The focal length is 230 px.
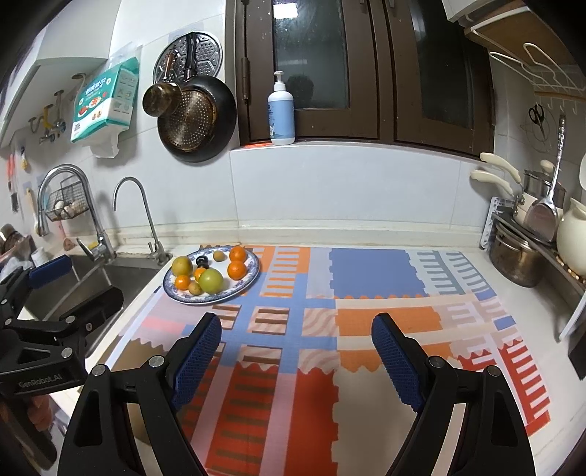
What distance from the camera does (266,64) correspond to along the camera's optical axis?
0.428m

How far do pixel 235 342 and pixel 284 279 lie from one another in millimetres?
175

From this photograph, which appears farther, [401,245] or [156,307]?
[401,245]

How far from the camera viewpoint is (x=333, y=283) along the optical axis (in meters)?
0.436

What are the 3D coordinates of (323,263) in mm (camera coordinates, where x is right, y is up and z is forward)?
(59, -25, 498)

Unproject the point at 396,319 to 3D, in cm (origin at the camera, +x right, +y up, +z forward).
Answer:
(16.6, -11.1, 33.8)

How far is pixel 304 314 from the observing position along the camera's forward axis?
0.365 meters

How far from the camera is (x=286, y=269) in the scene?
482 millimetres

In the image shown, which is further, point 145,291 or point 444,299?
point 145,291

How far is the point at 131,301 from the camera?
0.409 metres

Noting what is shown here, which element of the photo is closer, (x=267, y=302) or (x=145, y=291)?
(x=267, y=302)

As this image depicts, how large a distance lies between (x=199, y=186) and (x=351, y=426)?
60.4cm

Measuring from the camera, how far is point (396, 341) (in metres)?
0.087

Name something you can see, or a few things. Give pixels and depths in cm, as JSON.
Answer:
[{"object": "plate", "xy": [220, 298], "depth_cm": 38.2}]

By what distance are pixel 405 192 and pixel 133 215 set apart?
82.3cm

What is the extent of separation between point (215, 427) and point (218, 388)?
5.8 cm

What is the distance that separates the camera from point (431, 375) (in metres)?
0.064

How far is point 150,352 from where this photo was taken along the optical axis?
0.283 meters
